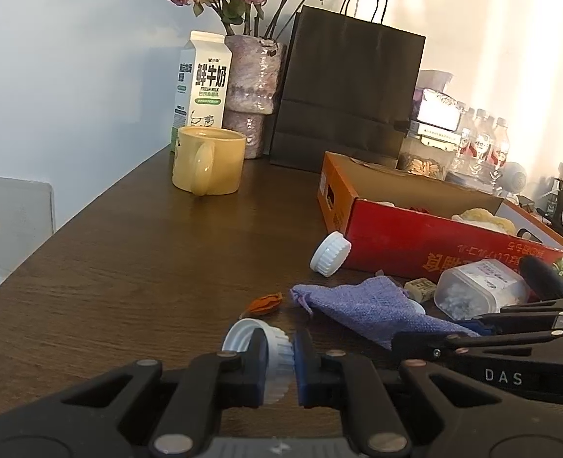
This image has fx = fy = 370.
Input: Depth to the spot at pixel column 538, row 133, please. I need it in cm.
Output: roughly 80.2 centimeters
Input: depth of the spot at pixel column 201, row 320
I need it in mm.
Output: roughly 242 millimeters
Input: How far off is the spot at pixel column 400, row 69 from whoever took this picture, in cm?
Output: roughly 64.4 centimeters
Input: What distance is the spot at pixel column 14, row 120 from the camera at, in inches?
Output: roughly 29.8 inches
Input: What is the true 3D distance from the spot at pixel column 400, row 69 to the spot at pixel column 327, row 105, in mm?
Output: roughly 166 millimeters
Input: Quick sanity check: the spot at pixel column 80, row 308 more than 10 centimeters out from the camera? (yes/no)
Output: yes
